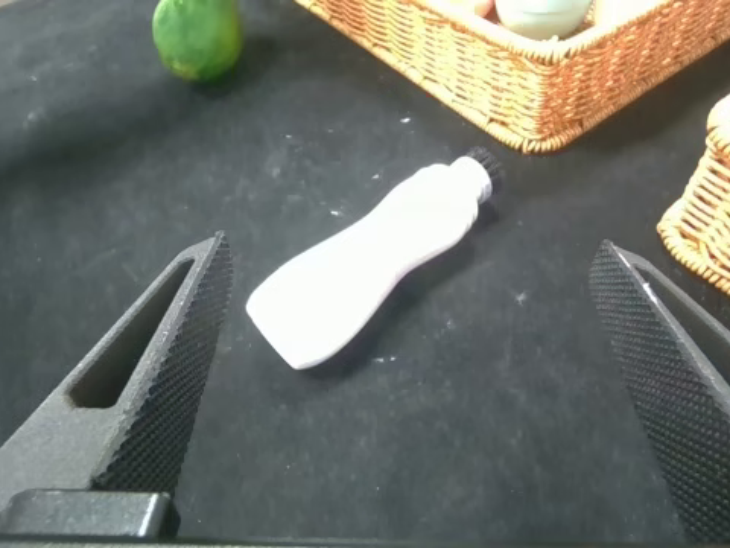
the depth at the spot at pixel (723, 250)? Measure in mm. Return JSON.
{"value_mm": 218}
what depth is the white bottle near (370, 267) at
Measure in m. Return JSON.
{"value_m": 0.231}
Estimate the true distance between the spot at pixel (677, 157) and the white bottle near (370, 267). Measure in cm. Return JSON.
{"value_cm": 19.6}
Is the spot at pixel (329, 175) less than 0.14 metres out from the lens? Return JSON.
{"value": false}
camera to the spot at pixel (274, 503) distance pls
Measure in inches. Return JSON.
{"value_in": 7.9}
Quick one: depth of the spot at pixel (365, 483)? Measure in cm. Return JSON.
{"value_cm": 20.0}
